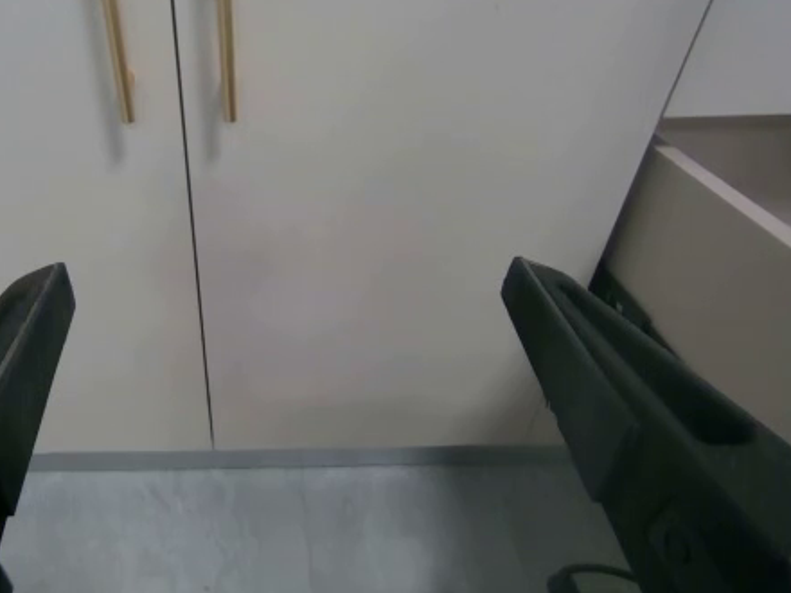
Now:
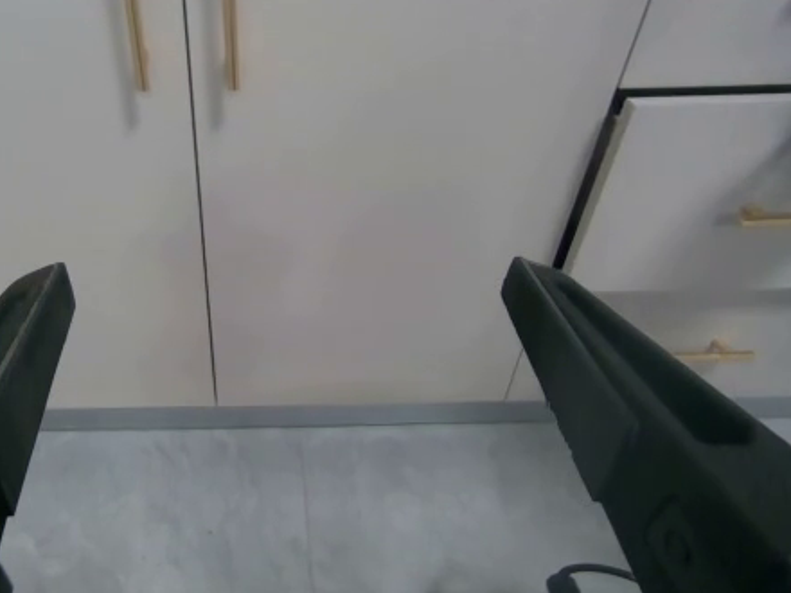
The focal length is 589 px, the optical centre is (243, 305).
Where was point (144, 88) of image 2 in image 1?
[130, 119]
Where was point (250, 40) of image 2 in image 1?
[250, 65]
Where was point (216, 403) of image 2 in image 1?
[213, 446]
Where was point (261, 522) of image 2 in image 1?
[261, 576]
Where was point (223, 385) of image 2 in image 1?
[220, 425]
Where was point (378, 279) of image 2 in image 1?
[390, 321]
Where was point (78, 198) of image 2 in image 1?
[58, 236]
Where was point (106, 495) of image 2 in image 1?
[95, 544]
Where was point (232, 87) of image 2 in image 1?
[229, 117]
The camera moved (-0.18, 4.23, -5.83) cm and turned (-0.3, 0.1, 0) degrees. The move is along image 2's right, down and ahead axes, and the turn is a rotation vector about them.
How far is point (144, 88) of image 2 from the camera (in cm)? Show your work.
In image 1: (130, 119)
Lens distortion: small
Corrected for the turn = (130, 119) rotated by (0.3, -0.1, 0) degrees = (129, 116)
Disparity in y = 116 - 88 = 28 px
Pixels from centre = 116 - 305 = -189 px
Depth = (focal length * move down - pixels from centre * move ahead) / disparity = (589 * 4.23 - (-189) * (-5.83)) / 28 = (2491.47 - 1101.87) / 28 = 1389.6 / 28 = 49.6 cm
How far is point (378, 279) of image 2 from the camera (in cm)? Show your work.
In image 1: (390, 321)
Lens distortion: small
Corrected for the turn = (390, 321) rotated by (0.3, -0.1, 0) degrees = (389, 318)
Disparity in y = 318 - 279 = 39 px
Pixels from centre = 318 - 305 = 13 px
Depth = (focal length * move down - pixels from centre * move ahead) / disparity = (589 * 4.23 - 13 * (-5.83)) / 39 = (2491.47 - (-75.79)) / 39 = 2567.26 / 39 = 65.8 cm
